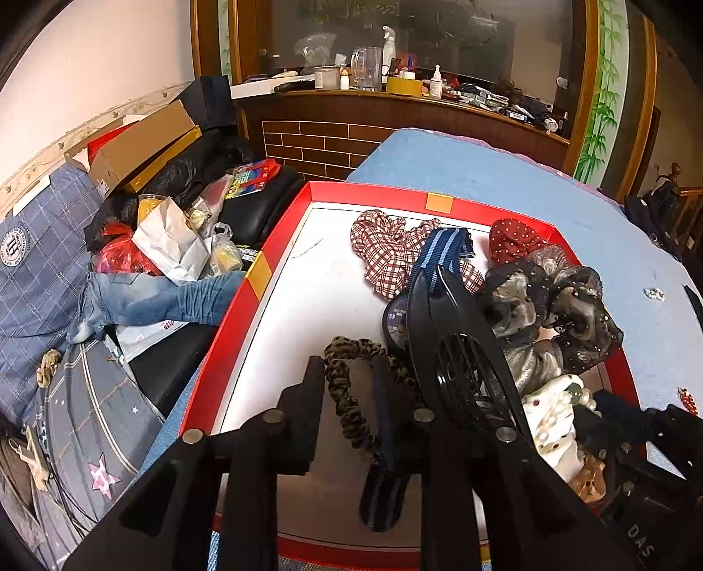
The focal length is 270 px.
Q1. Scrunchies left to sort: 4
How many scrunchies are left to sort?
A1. There are 4 scrunchies left to sort.

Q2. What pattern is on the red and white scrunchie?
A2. A plaid check

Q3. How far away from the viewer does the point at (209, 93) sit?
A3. approx. 76.7 centimetres

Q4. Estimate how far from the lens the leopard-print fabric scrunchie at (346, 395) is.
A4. approx. 12.6 centimetres

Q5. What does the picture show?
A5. A black gripper is over a red-edged tray of hair accessories in a cluttered room.

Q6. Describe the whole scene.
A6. A black gripper reaches over a white tray with a red border that holds several scrunchies and some dark hair accessories. The tray rests on a light blue cloth surface in a cluttered room. Clothes, bags and a cardboard box are piled on the left, and a shelf of bottles and other items stands at the back.

